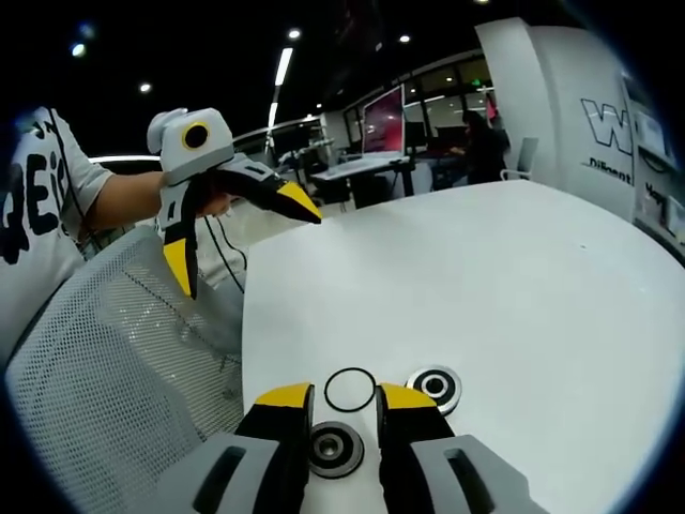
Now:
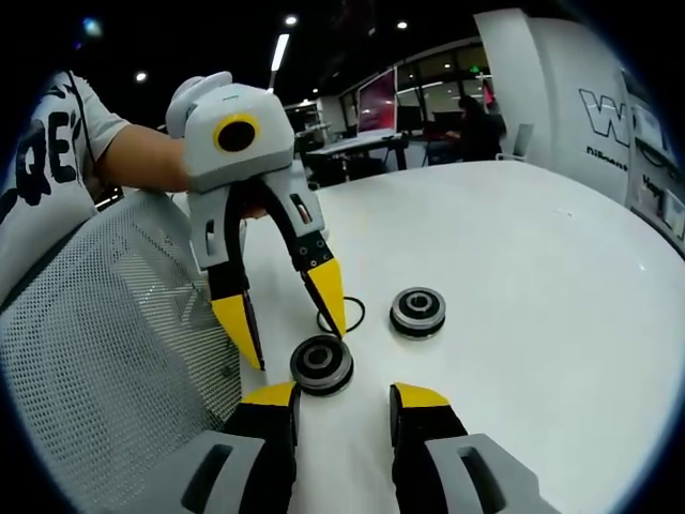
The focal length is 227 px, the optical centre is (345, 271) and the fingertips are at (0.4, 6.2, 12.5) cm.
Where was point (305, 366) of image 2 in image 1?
[316, 457]
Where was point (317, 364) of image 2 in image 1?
[328, 456]
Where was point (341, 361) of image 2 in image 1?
[352, 452]
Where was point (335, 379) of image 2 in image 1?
[347, 470]
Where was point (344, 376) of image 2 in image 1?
[355, 466]
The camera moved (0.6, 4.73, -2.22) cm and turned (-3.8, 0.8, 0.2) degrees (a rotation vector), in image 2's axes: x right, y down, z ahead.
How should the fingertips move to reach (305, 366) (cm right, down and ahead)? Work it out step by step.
Match in image 1: (316, 457)
Lens distortion: too large to triangulate
Depth ≈ 13.6 cm
Right of the camera ≈ -2.6 cm
Down from the camera ≈ 6.2 cm
From the fingertips = (right, down, depth) - fingertips = (-2.6, 6.2, 13.6) - (0.4, 6.2, 12.5) = (-3.0, 0.0, 1.1) cm
Between the fingers? maybe
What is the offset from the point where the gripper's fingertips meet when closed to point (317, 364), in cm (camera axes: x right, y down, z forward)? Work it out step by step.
Match in image 1: (328, 456)
Lens distortion: too large to triangulate
Depth ≈ 13.6 cm
Right of the camera ≈ -1.8 cm
Down from the camera ≈ 6.0 cm
From the fingertips = (right, down, depth) - fingertips = (-1.8, 6.0, 13.6) - (0.4, 6.2, 12.5) = (-2.2, -0.2, 1.1) cm
Between the fingers? maybe
